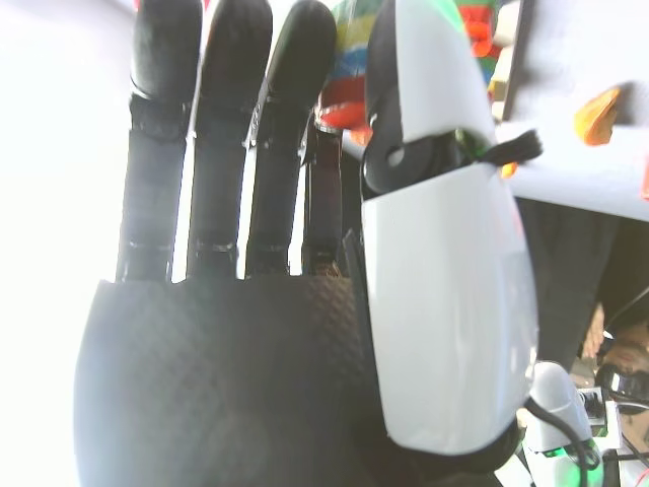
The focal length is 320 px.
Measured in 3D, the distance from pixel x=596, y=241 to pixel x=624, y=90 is 99.1cm.
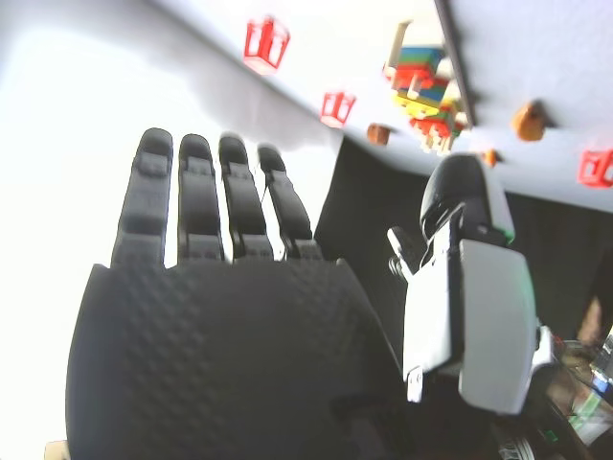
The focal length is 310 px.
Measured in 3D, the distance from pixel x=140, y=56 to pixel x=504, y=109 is 48.2cm.
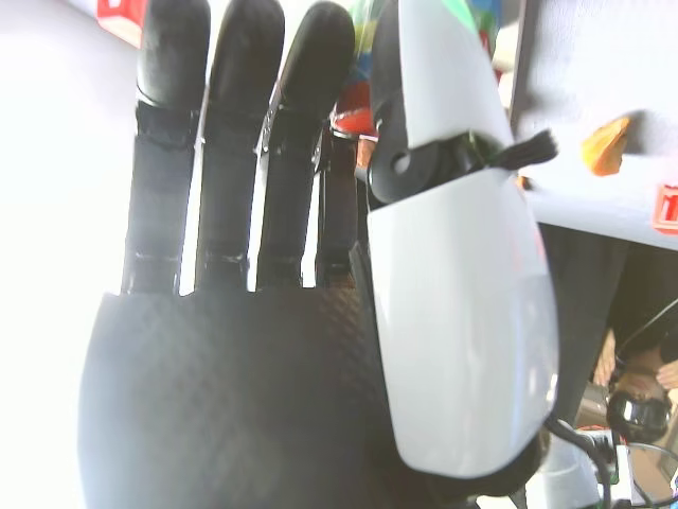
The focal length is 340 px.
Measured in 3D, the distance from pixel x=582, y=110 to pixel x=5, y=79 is 46.0cm.
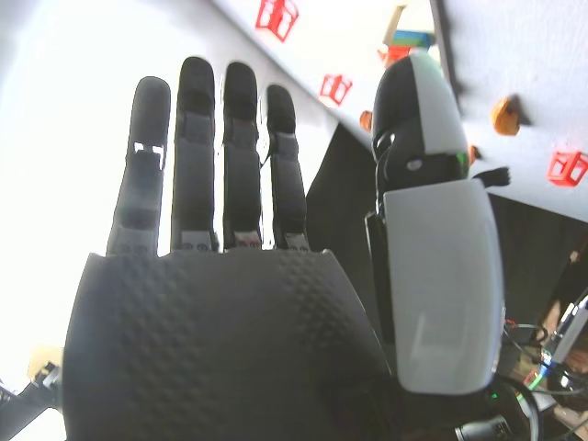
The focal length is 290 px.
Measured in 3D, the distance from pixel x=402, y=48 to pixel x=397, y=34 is 1.9cm.
